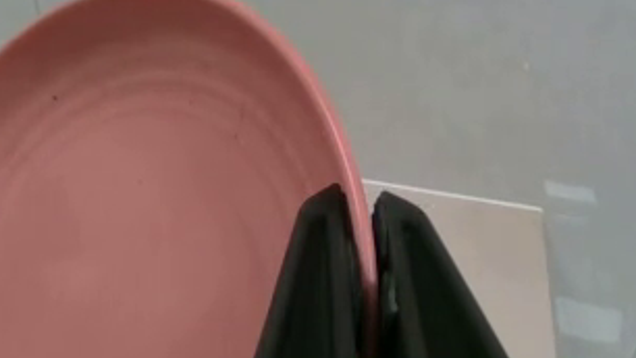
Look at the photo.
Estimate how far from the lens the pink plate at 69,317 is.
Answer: 0.174 metres
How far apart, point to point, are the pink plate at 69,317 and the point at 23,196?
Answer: 0.038 metres
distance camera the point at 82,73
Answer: 0.179 metres
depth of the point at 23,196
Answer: 0.187 metres
